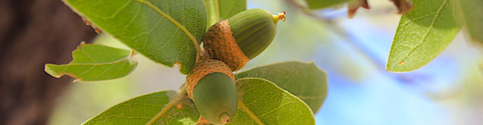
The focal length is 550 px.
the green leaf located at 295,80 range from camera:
16.9 cm
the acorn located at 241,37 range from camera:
13.8 cm
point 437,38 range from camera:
13.7 cm
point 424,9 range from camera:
13.5 cm
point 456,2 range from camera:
13.7 cm
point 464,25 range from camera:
13.9 cm
